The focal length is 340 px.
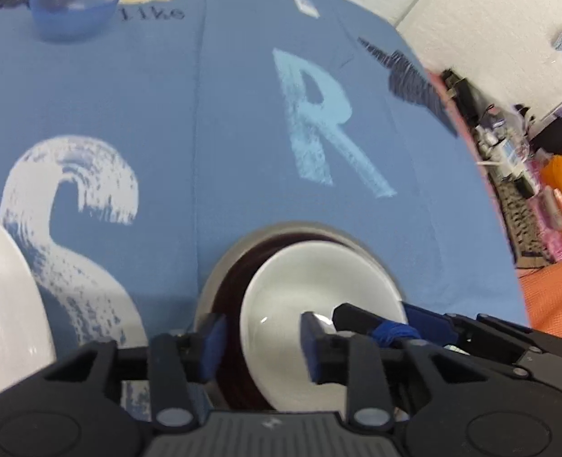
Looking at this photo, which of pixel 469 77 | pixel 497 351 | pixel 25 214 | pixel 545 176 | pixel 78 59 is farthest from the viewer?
pixel 545 176

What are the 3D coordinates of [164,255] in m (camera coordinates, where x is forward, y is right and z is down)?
(0.208, -0.075, 0.017)

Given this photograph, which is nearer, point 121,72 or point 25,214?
point 25,214

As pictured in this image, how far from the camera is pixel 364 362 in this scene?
0.084 m

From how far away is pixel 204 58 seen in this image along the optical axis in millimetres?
316

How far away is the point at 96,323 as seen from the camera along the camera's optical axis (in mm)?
170

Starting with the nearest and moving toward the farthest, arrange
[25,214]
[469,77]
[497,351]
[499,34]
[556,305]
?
1. [497,351]
2. [25,214]
3. [556,305]
4. [499,34]
5. [469,77]

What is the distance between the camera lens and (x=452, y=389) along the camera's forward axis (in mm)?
64

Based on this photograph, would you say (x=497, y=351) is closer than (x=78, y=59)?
Yes

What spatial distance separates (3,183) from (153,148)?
0.120 m

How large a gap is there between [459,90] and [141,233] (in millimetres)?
934

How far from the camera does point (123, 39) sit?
284mm

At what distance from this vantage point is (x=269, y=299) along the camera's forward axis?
181 millimetres

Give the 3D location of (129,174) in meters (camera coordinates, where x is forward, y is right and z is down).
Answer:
(0.223, -0.108, -0.039)

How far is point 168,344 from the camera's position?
0.093m

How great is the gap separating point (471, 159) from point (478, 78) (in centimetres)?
61.8

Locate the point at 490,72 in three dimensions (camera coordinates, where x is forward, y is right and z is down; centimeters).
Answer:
(84.6, 67.3, -50.8)

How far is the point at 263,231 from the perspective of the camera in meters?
0.185

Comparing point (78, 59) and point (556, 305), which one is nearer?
point (78, 59)

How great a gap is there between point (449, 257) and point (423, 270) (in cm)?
5.6

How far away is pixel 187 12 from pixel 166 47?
0.098 metres

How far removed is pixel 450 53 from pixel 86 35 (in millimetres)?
926

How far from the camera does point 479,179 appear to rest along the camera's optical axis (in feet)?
1.537
